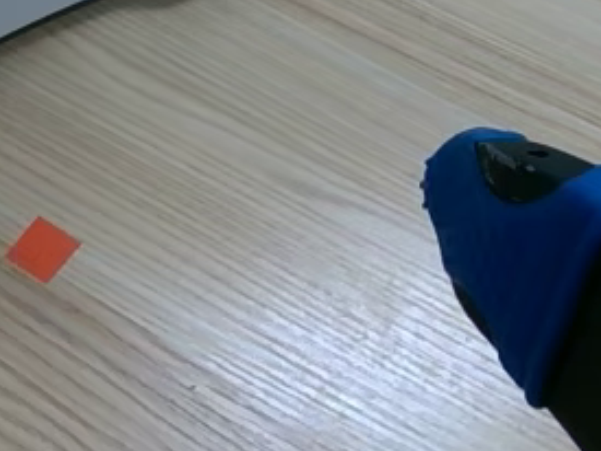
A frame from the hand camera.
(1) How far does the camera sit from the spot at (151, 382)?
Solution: About 28.7 cm from the camera.
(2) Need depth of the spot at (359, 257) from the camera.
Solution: Maybe 32.5 cm.
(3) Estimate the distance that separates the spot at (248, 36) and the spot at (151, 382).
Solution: I'd say 15.3 cm.
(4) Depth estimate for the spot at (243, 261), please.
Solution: The camera is 31.4 cm from the spot at (243, 261).
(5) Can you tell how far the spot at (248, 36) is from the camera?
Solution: Around 35.9 cm.
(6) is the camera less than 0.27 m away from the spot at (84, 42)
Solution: no
